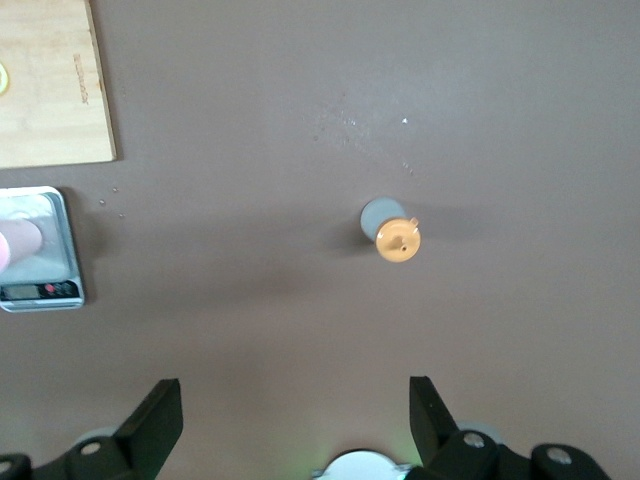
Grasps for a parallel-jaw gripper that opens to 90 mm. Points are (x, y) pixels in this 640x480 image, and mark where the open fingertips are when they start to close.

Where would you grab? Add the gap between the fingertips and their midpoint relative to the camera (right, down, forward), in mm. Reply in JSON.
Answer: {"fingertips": [[370, 252], [419, 217]], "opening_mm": 76, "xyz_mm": [92, -8, 494]}

